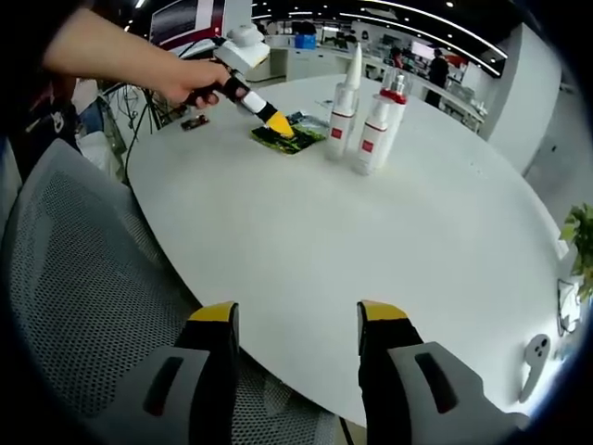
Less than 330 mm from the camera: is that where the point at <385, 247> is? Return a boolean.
true
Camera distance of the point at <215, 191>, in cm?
approx. 24.1 cm
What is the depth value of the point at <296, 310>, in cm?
approx. 16.0 cm
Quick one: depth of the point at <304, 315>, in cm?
approx. 15.7 cm
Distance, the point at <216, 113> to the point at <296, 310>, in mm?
approx. 461 mm
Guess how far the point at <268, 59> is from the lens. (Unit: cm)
approx. 266.3 cm
